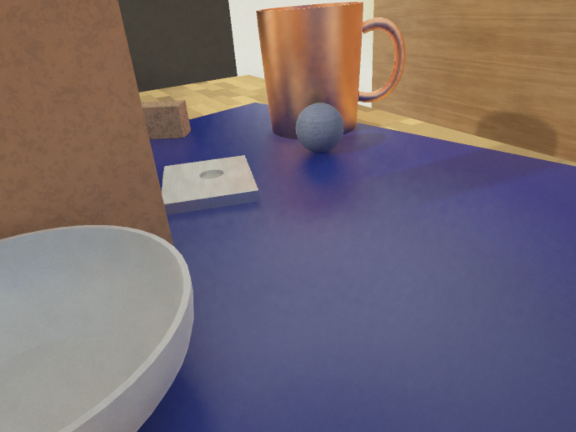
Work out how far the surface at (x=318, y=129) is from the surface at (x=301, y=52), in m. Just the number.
0.072
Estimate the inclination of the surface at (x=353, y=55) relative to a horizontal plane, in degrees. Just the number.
87
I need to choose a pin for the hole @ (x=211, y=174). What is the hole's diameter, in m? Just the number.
0.018
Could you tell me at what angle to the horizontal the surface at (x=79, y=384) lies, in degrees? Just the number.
0
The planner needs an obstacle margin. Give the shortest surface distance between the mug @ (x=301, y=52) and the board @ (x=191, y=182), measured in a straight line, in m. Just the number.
0.071
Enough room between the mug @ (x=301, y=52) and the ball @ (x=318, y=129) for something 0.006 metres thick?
Yes.
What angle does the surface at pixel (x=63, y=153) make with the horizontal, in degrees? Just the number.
90
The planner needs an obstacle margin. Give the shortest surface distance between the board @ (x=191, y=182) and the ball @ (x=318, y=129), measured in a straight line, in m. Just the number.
0.047
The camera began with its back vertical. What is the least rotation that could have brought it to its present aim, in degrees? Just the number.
27
